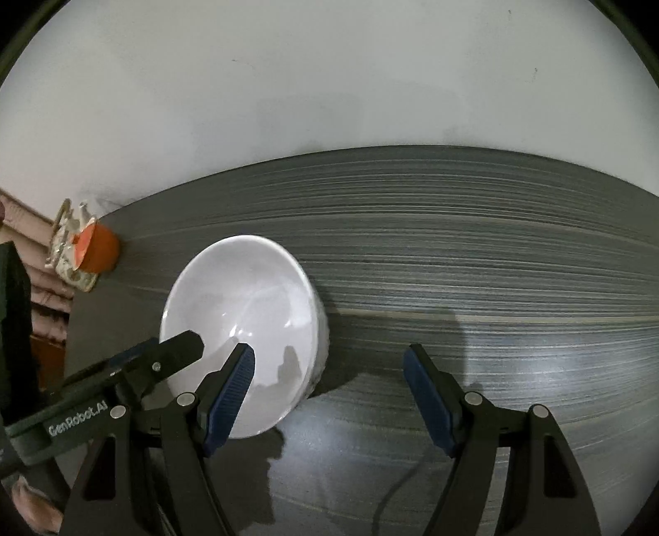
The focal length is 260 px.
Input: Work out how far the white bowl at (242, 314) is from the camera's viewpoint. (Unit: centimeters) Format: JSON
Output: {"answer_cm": 18.1}
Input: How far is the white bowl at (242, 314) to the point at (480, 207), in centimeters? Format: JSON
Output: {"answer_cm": 19.9}
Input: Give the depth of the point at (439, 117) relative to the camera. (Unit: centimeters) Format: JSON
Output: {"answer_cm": 16.6}
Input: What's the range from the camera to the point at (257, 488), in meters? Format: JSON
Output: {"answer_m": 0.139}
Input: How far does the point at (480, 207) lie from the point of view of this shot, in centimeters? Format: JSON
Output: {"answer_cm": 16.8}
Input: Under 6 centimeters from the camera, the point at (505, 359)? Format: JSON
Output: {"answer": false}
